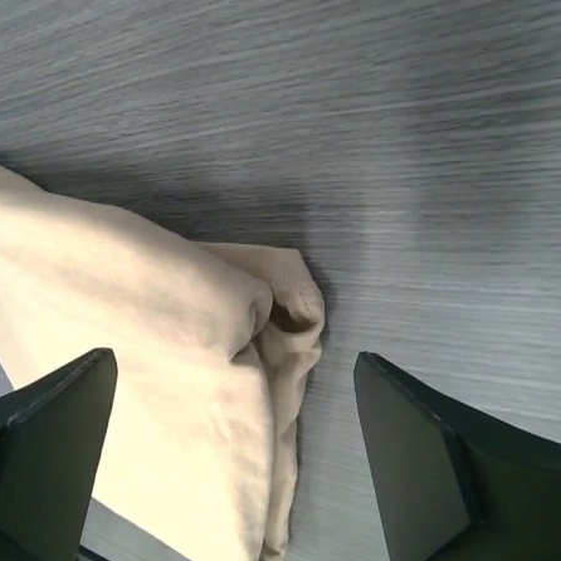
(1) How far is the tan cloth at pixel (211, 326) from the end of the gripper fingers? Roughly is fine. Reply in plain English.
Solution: 3 centimeters.
